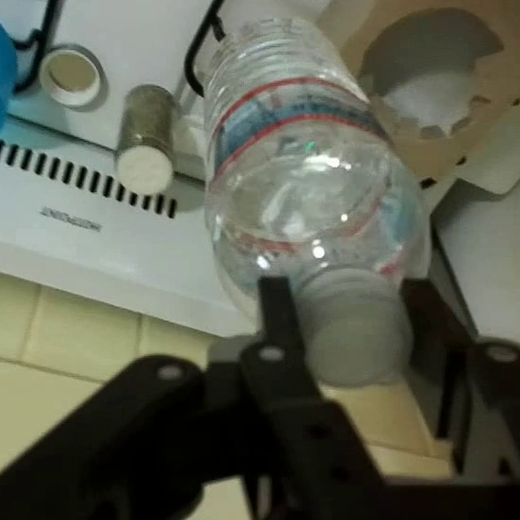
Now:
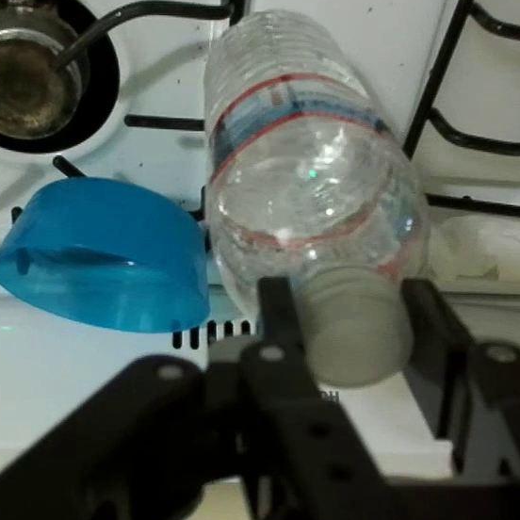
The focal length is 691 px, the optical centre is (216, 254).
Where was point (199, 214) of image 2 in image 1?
[22, 46]
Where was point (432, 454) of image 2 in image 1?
[157, 285]
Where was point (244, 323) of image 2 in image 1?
[42, 153]
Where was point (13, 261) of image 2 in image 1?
out of view
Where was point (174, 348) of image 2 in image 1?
out of view
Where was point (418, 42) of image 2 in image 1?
out of view
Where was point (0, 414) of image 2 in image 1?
out of view
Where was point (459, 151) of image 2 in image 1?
hidden
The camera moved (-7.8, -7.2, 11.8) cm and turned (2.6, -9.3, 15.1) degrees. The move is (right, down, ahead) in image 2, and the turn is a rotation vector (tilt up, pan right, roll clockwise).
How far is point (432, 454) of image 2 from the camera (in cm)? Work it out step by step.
Match in image 1: (157, 285)
Lens distortion: small
With the camera's turn undone = (157, 285) rotated by (-2.6, 9.3, -15.1) degrees = (282, 316)
Disparity in x = 282 - 432 = -150 px
Pixels from centre = 282 - 216 = 66 px
Depth = (focal length * move right - pixels from centre * move ahead) / disparity = (691 * (-7.8) - 66 * 11.8) / (-150) = (-5389.8 - 778.8) / (-150) = -6168.6 / (-150) = 41.1 cm
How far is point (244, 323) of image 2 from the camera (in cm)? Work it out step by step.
Match in image 1: (42, 153)
Lens distortion: small
With the camera's turn undone = (42, 153) rotated by (-2.6, 9.3, -15.1) degrees = (141, 220)
Disparity in x = 141 - 244 = -103 px
Pixels from centre = 141 - 216 = -75 px
Depth = (focal length * move right - pixels from centre * move ahead) / disparity = (691 * (-7.8) - (-75) * 11.8) / (-103) = (-5389.8 - (-885)) / (-103) = -4504.8 / (-103) = 43.7 cm
